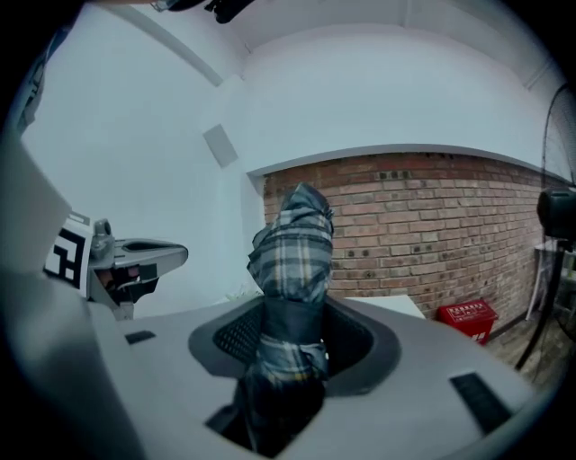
- true distance the point at x=368, y=269 to the point at x=372, y=268 (metres): 0.022
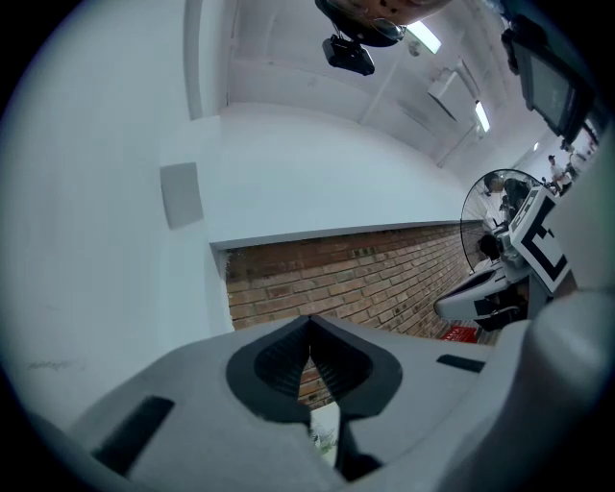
- true distance the point at x=404, y=124 to the point at x=246, y=351 (metres): 3.234
